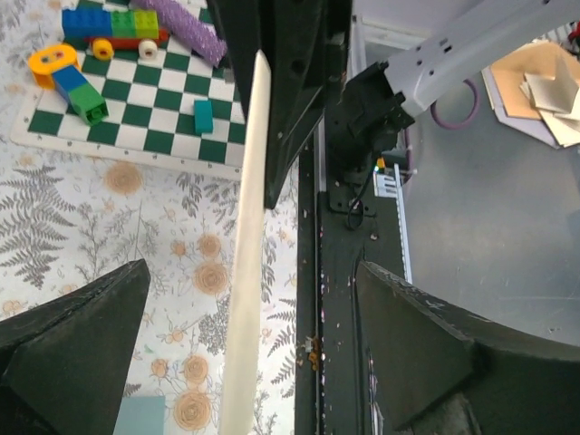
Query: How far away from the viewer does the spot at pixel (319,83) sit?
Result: 229mm
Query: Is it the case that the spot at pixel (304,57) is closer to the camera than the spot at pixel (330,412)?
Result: yes
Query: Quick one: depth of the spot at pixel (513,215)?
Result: 643mm
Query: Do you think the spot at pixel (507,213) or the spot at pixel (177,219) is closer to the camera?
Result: the spot at pixel (177,219)
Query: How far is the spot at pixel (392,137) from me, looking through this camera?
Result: 499mm
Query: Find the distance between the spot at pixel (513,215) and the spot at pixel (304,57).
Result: 572mm
